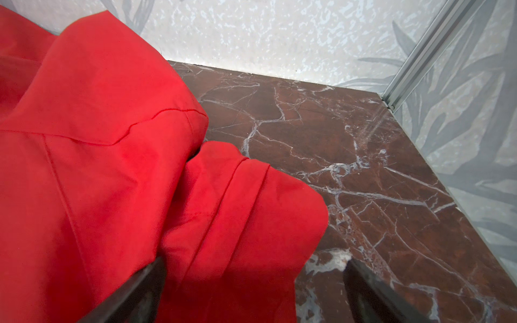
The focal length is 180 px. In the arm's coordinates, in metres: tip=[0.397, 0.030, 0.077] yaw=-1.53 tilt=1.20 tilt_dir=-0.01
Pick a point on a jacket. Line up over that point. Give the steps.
Jacket: at (112, 167)
Going straight down, the gripper lands at: (245, 277)
Error right in the picture ≈ -0.101 m
Error up in the picture ≈ 0.062 m
Picture right, in the arm's axes = (cos(yaw), sin(yaw)) = (cos(-1.53), sin(-1.53)) = (0.041, -0.999)
Picture up, in the arm's axes = (-sin(yaw), cos(yaw)) = (0.999, 0.041)
Move = error right × picture right + error up × picture up = -0.101 × (0.041, -0.999) + 0.062 × (0.999, 0.041) = (0.058, 0.103) m
New position = tip + move = (0.397, 0.030) + (0.058, 0.103) = (0.455, 0.133) m
Length of the move = √(0.058² + 0.103²) = 0.118 m
Already lined up (within 0.02 m)? 0.118 ≥ 0.02, so no
